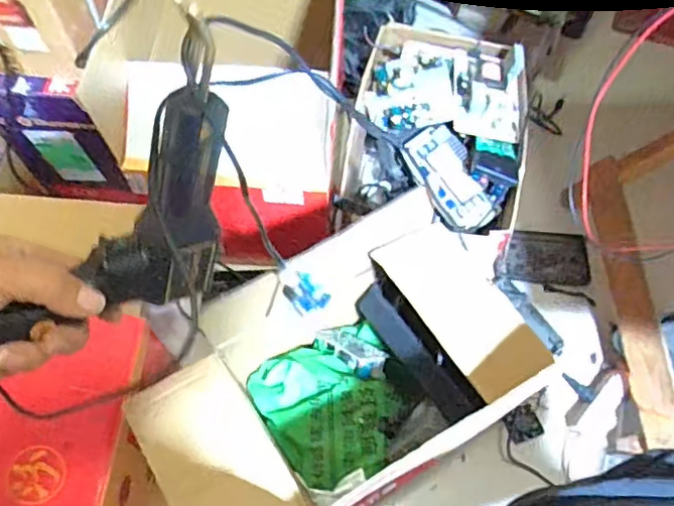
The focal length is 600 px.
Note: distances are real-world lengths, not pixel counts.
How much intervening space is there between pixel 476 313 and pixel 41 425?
478 millimetres

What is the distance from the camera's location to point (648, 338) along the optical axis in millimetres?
873

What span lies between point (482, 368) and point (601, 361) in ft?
1.36

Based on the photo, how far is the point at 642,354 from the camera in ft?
2.84

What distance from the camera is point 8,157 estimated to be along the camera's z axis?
89.4 cm

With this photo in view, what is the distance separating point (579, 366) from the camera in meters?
0.95

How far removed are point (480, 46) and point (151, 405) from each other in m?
0.76

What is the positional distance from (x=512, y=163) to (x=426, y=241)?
0.26m

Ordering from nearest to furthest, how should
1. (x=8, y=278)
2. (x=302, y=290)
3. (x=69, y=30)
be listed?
1. (x=8, y=278)
2. (x=302, y=290)
3. (x=69, y=30)

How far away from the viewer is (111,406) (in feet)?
2.12

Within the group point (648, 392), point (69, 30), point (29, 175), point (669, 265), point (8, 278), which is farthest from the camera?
point (669, 265)

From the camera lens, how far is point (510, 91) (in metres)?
0.95

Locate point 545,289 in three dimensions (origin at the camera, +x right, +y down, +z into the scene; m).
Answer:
(0.356, 0.063, 1.026)

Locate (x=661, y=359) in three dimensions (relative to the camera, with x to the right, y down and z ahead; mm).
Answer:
(457, 150, 846)

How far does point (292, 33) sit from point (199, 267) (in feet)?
2.35

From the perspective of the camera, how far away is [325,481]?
0.75 metres

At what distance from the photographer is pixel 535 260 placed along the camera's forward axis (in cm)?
103.1

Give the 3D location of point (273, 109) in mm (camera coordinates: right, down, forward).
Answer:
(-83, -189, 789)

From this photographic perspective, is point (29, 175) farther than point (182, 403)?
Yes

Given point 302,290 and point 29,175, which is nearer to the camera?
point 302,290

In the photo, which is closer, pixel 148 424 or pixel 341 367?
pixel 148 424

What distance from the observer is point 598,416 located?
2.983 ft

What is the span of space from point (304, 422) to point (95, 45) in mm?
527
